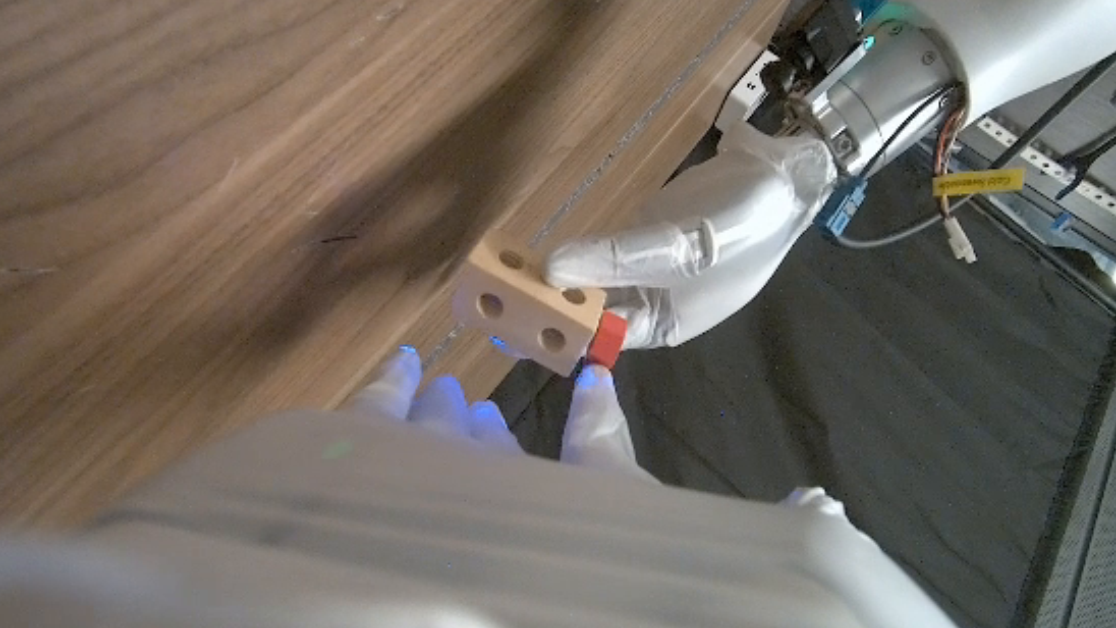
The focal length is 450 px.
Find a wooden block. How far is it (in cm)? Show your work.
Location: (542, 319)
Endpoints: (461, 276), (590, 336)
Span in the image = √((590 - 461)² + (336 - 276)²) = 142 px
Physical span ≈ 6.5 cm
Distance from the camera = focal length × physical span / span in the image = 450 × 6.5 / 142 = 20.6 cm
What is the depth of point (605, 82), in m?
0.386
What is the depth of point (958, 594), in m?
0.680
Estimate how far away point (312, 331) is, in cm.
26.2
